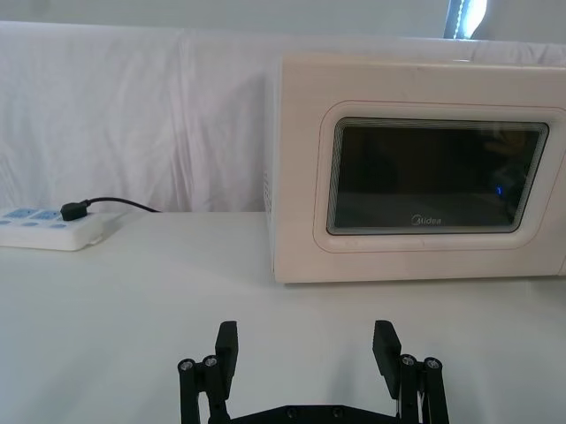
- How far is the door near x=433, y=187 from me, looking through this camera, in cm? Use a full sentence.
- The camera is separated from the door near x=433, y=187 by 38.2 centimetres.
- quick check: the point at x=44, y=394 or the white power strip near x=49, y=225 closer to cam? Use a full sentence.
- Of the white power strip near x=49, y=225 and the point at x=44, y=394, the one nearer the lens is the point at x=44, y=394.
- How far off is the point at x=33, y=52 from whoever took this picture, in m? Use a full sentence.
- From the lens, the point at x=33, y=52 is about 0.574 metres away.
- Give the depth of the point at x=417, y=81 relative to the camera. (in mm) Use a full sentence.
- The z-distance from the camera to the point at x=417, y=81 is 324 millimetres.
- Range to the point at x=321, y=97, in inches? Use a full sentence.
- In camera coordinates, the point at x=321, y=97 has a depth of 12.7 inches.
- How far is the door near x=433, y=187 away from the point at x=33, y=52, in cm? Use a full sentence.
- The vector from the door near x=433, y=187 to the point at x=33, y=52 has a length of 65.5 centimetres.
